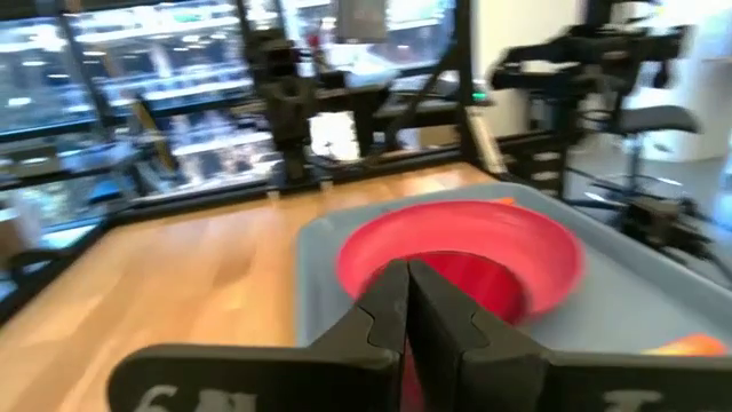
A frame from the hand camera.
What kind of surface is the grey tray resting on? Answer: A light wooden tabletop
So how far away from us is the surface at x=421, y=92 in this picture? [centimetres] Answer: The camera is 72.8 cm from the surface at x=421, y=92.
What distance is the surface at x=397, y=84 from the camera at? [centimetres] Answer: I'd say 141.5 cm.
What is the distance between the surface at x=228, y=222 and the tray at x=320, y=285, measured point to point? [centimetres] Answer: That's roughly 30.8 cm.
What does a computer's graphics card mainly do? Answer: It processes and renders images so they can be shown on a display.
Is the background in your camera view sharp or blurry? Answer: Blurry
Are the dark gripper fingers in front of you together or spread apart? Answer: The gripper fingers are together, with their tips touching or nearly so.
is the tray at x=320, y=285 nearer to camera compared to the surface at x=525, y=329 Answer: No
